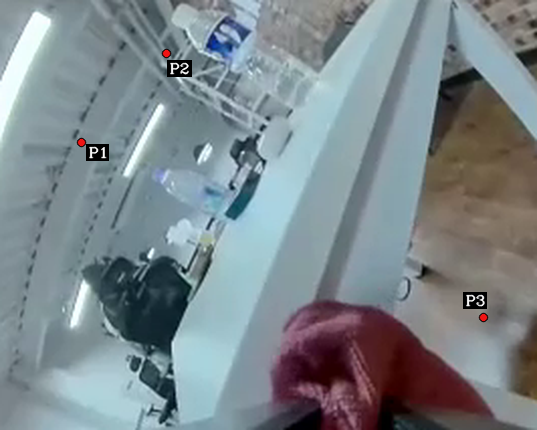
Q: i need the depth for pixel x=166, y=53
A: 388.0 cm.
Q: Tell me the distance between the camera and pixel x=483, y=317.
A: 70.8 cm.
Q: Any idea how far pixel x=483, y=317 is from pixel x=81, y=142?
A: 437.1 cm.
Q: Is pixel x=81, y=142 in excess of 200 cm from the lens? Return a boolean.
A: True
